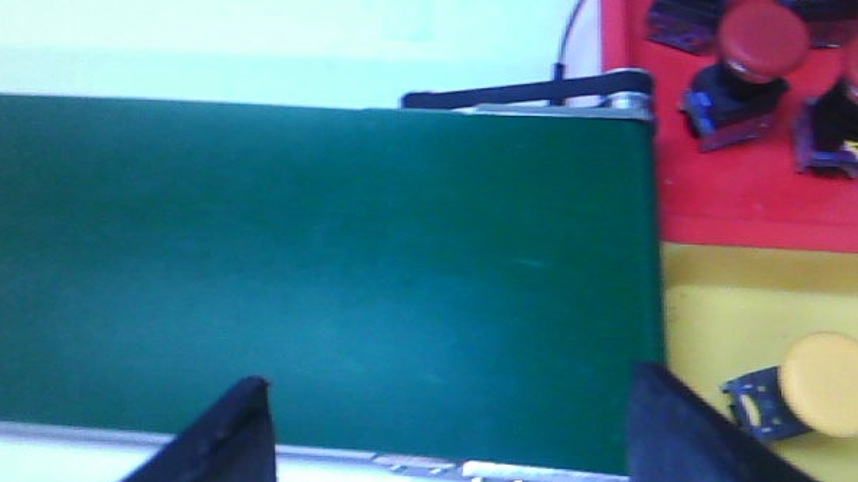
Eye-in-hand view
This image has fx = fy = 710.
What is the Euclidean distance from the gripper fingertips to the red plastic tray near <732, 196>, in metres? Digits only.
0.298
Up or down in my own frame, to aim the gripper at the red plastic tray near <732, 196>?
down
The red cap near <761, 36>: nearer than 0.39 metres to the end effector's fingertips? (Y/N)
Y
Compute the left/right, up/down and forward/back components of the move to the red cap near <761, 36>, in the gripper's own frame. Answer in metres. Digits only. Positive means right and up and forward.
[0.136, 0.040, 0.230]
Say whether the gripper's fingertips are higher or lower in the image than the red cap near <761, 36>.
lower
